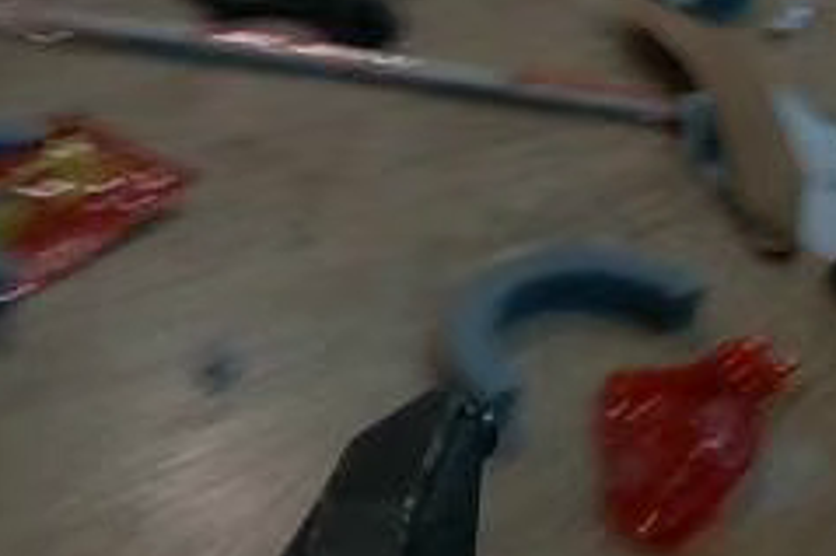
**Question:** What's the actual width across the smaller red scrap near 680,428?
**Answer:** Approx. 3.3 cm

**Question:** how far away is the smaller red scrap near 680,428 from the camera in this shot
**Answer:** Approx. 28.1 cm

